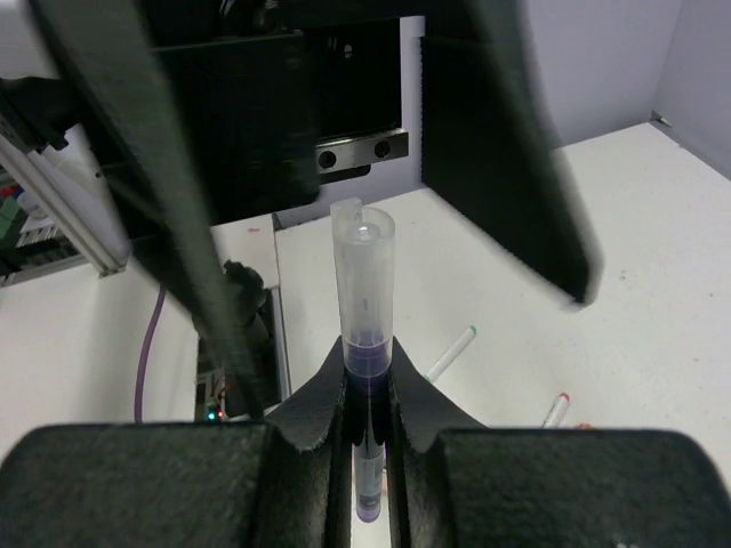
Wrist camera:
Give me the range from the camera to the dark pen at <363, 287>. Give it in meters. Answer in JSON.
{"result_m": 0.093}
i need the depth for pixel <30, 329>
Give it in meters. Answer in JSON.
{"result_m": 0.726}
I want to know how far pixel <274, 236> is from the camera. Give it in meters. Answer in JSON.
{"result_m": 0.776}
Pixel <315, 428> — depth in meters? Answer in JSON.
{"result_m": 0.077}
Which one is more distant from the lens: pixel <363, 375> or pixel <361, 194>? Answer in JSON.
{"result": "pixel <361, 194>"}
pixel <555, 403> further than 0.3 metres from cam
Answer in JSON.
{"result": true}
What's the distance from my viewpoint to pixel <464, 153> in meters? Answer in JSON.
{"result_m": 0.109}
